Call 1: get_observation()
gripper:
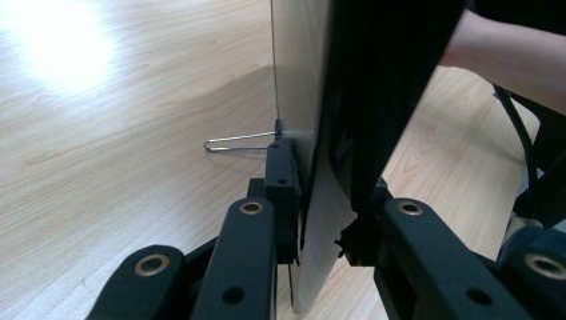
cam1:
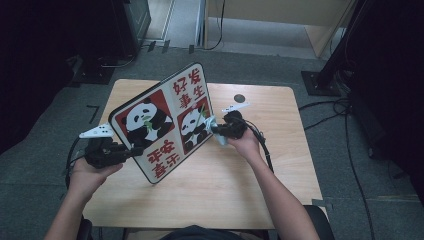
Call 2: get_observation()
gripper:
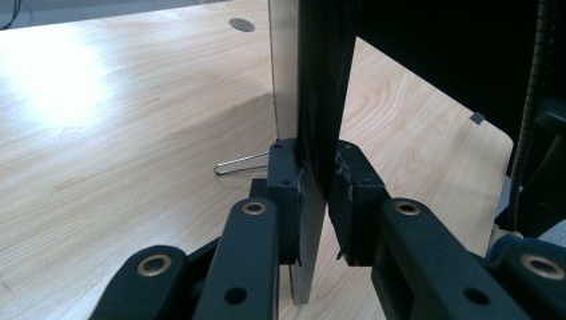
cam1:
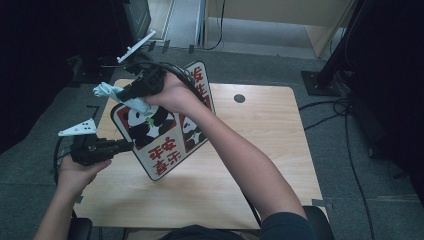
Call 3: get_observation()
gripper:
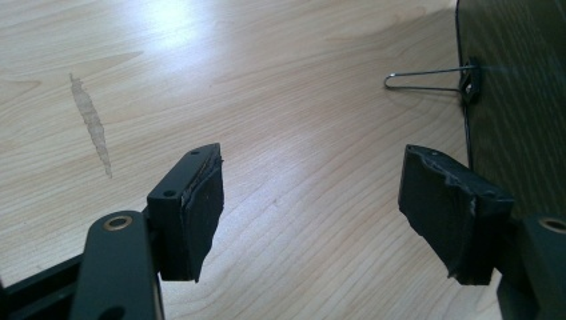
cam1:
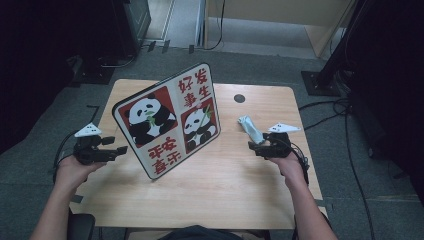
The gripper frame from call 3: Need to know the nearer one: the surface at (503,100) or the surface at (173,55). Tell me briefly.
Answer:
Going with the surface at (503,100).
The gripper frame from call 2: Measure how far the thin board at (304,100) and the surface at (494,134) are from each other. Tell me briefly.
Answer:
62.0 cm or so.
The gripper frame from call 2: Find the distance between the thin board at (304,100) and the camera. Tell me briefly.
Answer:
8.3 cm.
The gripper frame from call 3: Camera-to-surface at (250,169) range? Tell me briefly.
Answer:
It's 19.3 cm away.
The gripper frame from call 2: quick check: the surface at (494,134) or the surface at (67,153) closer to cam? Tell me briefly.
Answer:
The surface at (67,153) sits closer.
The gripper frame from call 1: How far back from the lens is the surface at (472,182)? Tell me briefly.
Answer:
The surface at (472,182) sits about 36.5 cm away.
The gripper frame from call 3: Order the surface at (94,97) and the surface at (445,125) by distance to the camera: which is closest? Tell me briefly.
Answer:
The surface at (94,97), by the look of it.
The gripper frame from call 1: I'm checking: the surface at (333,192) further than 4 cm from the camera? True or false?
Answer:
True.
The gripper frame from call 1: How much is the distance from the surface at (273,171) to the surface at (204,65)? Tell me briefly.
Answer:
~29.2 cm
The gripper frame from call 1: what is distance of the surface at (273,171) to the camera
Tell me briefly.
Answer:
Around 9.2 cm.
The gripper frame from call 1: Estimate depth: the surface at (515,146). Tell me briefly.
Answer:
Somewhere near 44.1 cm.
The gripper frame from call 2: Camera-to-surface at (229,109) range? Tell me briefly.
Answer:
Roughly 37.7 cm.
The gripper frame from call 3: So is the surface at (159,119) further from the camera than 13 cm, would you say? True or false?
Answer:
True.
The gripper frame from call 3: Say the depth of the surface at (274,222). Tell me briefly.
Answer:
The camera is 17.8 cm from the surface at (274,222).
